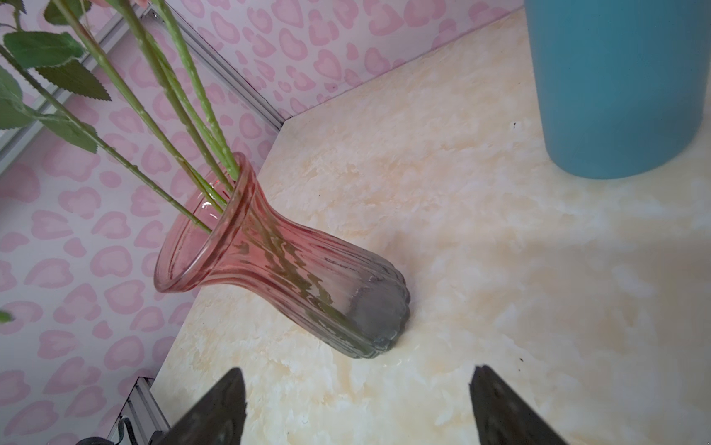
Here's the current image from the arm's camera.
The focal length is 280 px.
Estimate the camera's range to the point at x=607, y=294.
1: 31.2 cm 2: 20.5 cm
2
Give me the depth of the point at x=378, y=66.
1: 6.9 cm 2: 29.7 cm 3: 61.5 cm 4: 14.3 cm
3
For this image, determine the depth of the point at x=255, y=99.
1: 163.8 cm 2: 82.9 cm 3: 21.2 cm 4: 41.9 cm
2
Looking at this photo, what's the depth of the point at x=231, y=199?
1: 7.3 cm 2: 34.2 cm 3: 74.1 cm 4: 15.8 cm
4
